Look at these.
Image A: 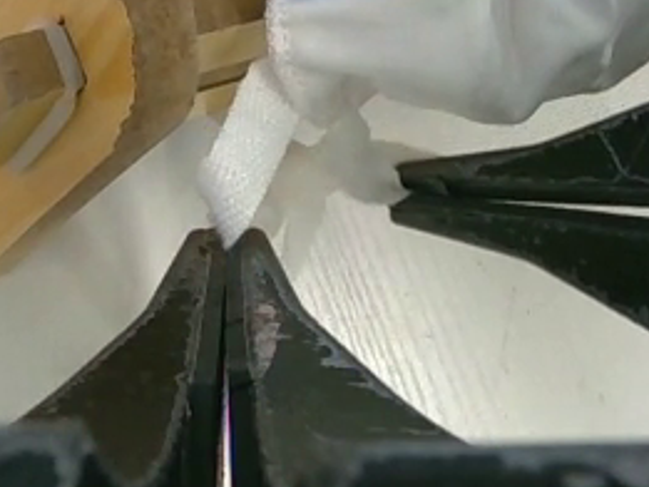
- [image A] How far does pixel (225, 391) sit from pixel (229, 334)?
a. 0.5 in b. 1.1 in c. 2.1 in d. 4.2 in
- a.
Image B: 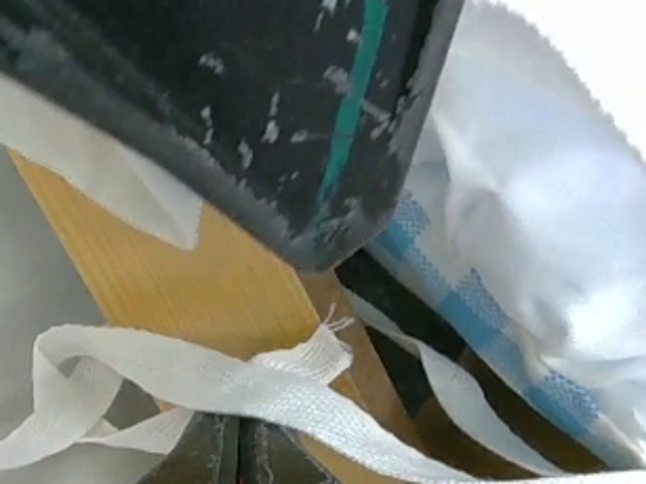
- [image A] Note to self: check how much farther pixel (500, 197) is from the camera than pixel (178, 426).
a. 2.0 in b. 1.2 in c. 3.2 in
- c.
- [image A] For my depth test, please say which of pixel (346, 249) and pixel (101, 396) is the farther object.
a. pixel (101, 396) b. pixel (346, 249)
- b.
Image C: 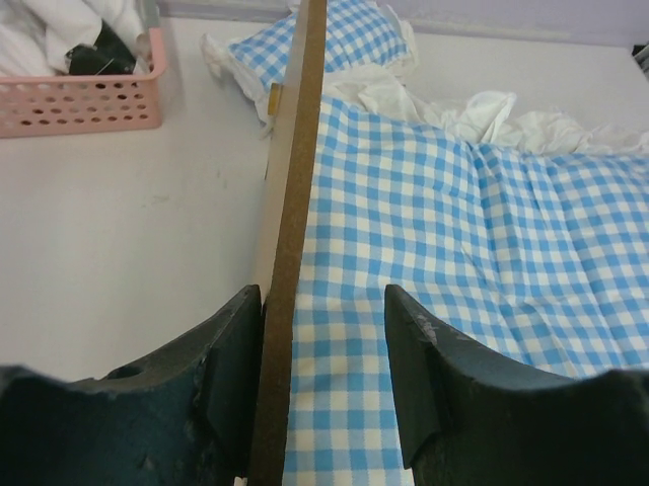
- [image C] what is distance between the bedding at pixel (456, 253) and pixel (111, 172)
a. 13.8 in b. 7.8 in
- a.
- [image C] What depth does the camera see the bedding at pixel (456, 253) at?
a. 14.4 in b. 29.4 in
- a.
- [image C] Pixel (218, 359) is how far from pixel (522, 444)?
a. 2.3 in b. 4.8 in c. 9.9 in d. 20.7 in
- a.
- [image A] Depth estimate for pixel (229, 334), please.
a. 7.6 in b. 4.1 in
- b.
